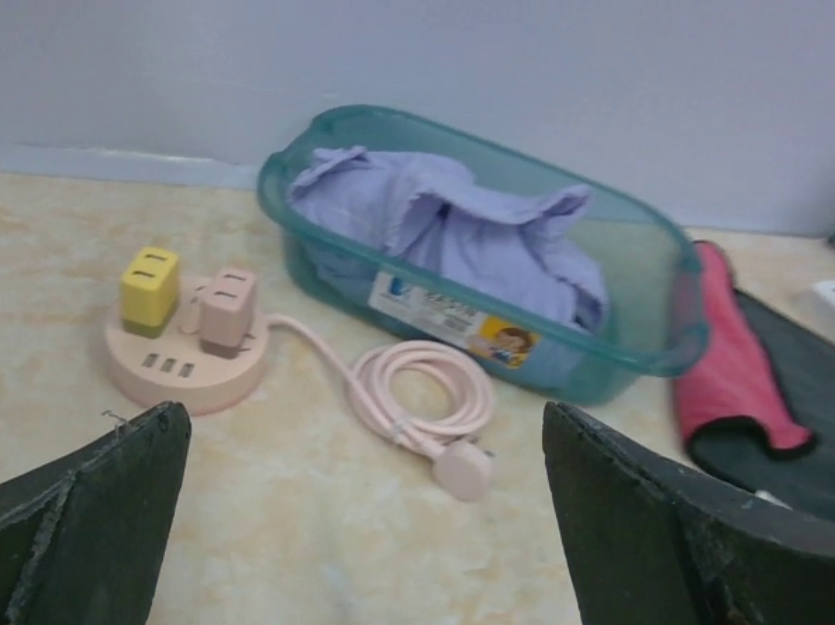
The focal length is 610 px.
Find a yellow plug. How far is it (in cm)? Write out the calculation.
Position in the image: (152, 273)
Endpoints: (150, 247), (150, 337)
Size in the image = 337 - 247 = 90 px
True size ~ 5.8 cm
Depth = focal length * true size / size in the image = 610 * 5.8 / 90 = 39.3 cm
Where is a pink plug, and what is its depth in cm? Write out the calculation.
Position in the image: (231, 294)
Endpoints: (225, 356), (229, 268)
Size in the image = sqrt((229 - 225)**2 + (356 - 268)**2) = 88 px
True size ~ 5.8 cm
Depth = focal length * true size / size in the image = 610 * 5.8 / 88 = 40.2 cm
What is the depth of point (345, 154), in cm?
50.4
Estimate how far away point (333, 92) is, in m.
0.585
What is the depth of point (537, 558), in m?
0.380
